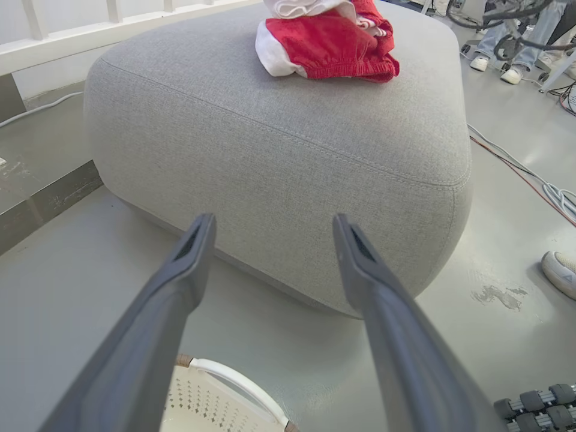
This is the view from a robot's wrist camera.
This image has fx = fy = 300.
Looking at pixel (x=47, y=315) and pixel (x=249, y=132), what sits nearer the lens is pixel (x=249, y=132).
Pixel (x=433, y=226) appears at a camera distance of 31.1 centimeters.
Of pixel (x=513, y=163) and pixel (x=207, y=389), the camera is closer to pixel (x=207, y=389).
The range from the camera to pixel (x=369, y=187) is 30.1 centimeters.
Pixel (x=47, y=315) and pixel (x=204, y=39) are 45.7 centimeters apart.
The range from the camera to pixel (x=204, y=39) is 37.4 centimeters.
